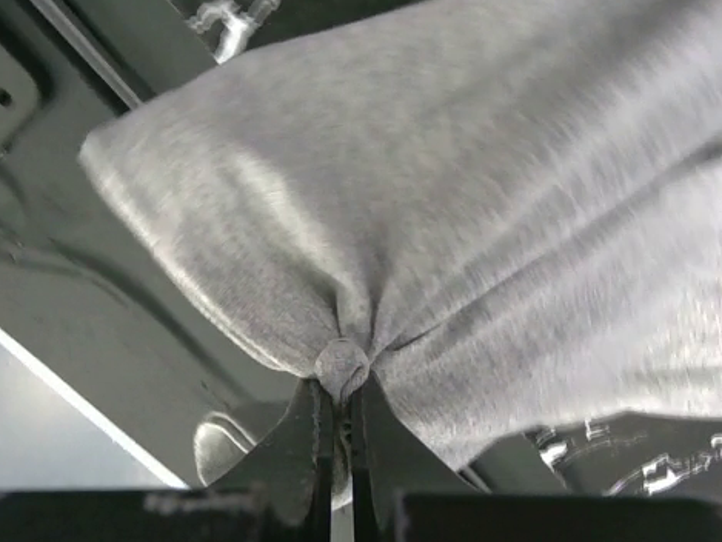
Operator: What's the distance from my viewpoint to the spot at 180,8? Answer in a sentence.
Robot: In camera coordinates, the spot at 180,8 has a depth of 20.6 cm.
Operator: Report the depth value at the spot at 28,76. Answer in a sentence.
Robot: From where the picture was taken, the spot at 28,76 is about 21.5 cm away.
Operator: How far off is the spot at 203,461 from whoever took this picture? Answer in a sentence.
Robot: Along the camera's viewing axis, the spot at 203,461 is 29.8 cm out.
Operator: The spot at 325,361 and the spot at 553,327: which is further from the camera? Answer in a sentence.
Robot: Between the spot at 553,327 and the spot at 325,361, the one that lies farther from the camera is the spot at 553,327.
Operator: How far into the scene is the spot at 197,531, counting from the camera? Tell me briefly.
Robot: The spot at 197,531 is at a depth of 3.2 cm.
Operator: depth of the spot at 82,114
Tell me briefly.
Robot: The depth of the spot at 82,114 is 22.5 cm.
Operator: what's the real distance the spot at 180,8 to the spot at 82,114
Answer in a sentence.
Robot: Between the spot at 180,8 and the spot at 82,114, the distance is 5.6 cm.
